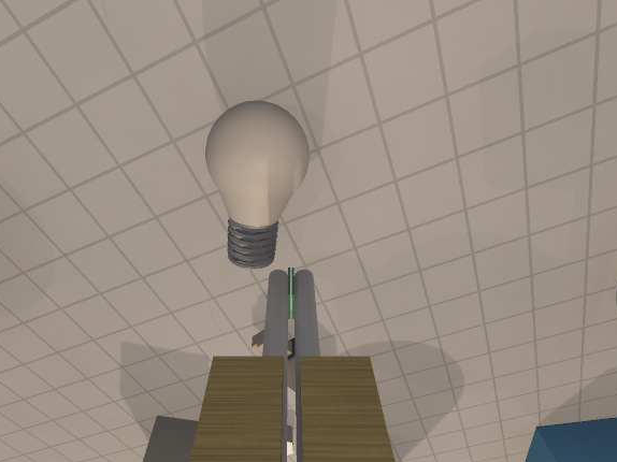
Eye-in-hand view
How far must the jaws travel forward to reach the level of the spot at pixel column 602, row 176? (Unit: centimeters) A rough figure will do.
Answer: Roughly 2 cm.
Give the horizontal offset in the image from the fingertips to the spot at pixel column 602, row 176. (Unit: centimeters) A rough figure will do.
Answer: Probably 11 cm to the right.
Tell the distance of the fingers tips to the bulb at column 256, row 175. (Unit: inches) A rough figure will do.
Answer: The gap is 2 in.
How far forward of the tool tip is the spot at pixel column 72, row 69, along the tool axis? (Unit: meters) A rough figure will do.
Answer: 0.02 m or so.
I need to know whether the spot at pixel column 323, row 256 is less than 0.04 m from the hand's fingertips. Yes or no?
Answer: yes
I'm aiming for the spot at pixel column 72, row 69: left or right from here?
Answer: That's left.
